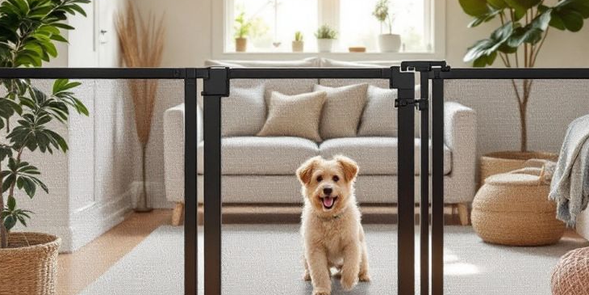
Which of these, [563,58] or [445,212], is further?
[563,58]

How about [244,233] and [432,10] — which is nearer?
[244,233]

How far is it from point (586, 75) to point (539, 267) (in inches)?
23.1

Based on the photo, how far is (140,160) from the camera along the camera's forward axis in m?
2.55

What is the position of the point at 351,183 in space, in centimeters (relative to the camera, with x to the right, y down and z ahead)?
(17, 11, 258)

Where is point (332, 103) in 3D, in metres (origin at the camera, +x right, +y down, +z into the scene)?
(0.12, -0.14, 2.67)

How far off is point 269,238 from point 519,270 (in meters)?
0.75

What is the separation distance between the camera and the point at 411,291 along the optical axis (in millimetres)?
2560

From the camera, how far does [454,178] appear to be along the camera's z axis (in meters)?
2.49

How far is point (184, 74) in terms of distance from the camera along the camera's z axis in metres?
2.57

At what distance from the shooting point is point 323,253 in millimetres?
2646

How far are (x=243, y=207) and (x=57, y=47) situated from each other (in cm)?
190

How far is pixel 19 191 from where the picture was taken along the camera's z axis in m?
2.59

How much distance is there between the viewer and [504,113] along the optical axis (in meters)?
2.54

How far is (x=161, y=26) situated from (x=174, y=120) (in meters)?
3.49

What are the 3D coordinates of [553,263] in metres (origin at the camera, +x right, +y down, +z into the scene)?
(0.79, 0.35, 2.60)

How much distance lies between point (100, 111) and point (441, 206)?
1049mm

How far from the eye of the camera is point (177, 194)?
2.57 m

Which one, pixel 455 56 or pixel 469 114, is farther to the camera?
pixel 455 56

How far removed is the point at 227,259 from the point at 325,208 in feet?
1.09

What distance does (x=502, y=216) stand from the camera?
8.38ft
